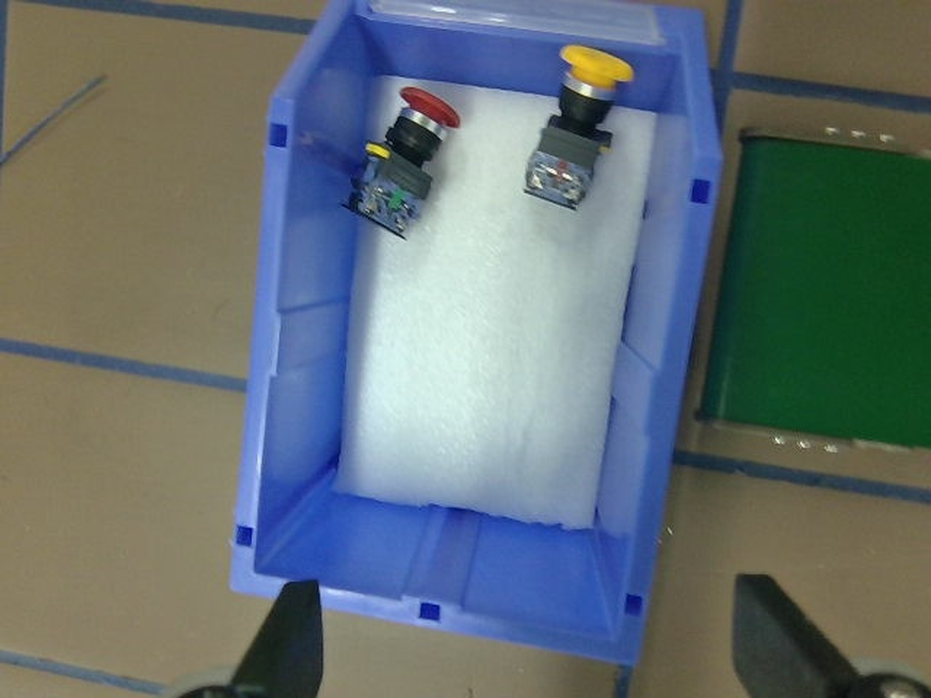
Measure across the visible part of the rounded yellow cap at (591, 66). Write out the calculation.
Real span ≈ 3.8 cm
Opposite edges: (560, 56), (629, 79)
Apparent span = √((629 - 560)² + (79 - 56)²) = 73 px
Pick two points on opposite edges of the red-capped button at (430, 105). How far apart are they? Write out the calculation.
Real span ≈ 3.5 cm
Opposite edges: (402, 90), (458, 121)
Apparent span = √((458 - 402)² + (121 - 90)²) = 64 px
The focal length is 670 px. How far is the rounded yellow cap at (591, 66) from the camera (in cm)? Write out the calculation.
Depth = focal length × real span / apparent span = 670 × 3.8 / 73 = 34.9 cm
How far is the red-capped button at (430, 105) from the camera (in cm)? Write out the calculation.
Depth = focal length × real span / apparent span = 670 × 3.5 / 64 = 36.6 cm
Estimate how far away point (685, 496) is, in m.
0.443
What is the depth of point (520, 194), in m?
0.402
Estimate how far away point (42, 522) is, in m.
0.486
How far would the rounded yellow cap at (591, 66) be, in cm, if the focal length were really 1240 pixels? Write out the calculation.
Depth = focal length × real span / apparent span = 1240 × 3.8 / 73 = 64.5 cm
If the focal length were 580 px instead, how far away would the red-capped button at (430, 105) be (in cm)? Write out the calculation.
Depth = focal length × real span / apparent span = 580 × 3.5 / 64 = 31.7 cm
